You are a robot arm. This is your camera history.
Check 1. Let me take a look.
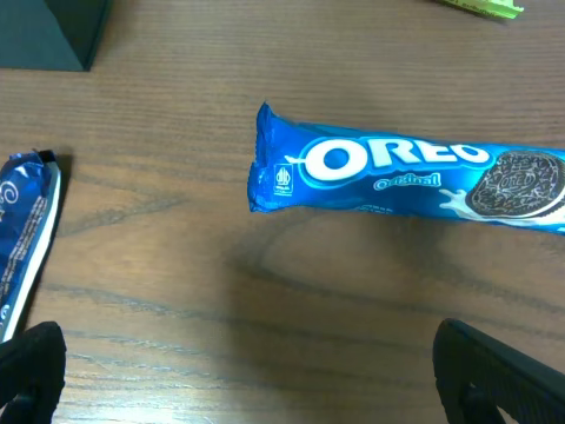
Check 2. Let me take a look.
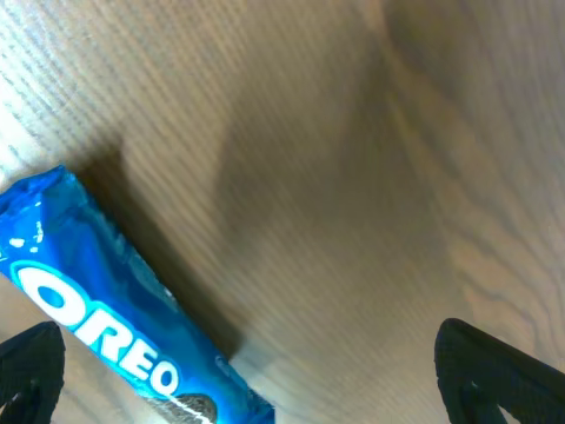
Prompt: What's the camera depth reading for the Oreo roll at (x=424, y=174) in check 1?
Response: About 189 mm.

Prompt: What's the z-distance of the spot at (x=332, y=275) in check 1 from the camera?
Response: About 210 mm.

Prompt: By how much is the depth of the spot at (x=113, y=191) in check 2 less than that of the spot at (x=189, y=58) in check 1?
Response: 89 mm.

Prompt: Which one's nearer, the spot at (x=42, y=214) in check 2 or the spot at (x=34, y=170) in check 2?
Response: The spot at (x=42, y=214) in check 2.

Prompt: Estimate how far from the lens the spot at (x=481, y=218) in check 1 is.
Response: About 205 mm.

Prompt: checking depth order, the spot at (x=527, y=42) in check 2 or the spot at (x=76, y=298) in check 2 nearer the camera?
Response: The spot at (x=76, y=298) in check 2.

